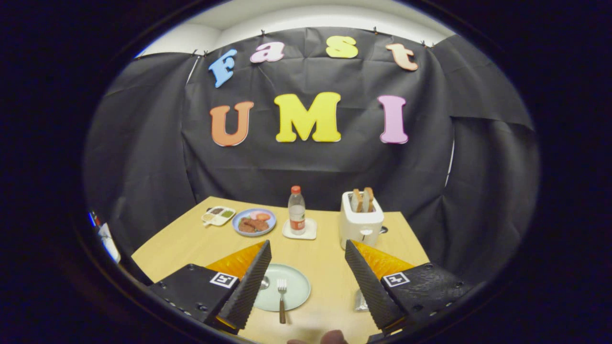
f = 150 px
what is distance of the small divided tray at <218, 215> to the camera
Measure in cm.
about 62.4 cm
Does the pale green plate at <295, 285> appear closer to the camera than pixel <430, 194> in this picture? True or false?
true
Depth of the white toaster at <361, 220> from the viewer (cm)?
about 41.4 cm
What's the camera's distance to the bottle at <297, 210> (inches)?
about 20.3 in
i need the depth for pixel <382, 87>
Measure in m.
about 0.632 m
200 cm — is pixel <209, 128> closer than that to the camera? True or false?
true
